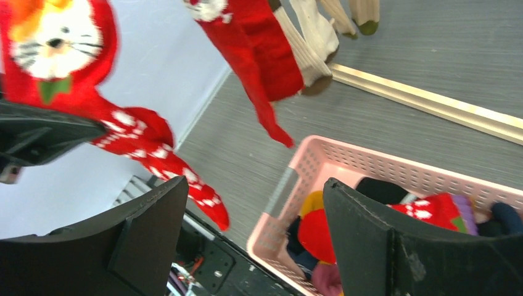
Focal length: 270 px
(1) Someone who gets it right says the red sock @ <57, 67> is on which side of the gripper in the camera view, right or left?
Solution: left
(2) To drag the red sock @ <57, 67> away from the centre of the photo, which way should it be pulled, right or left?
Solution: left
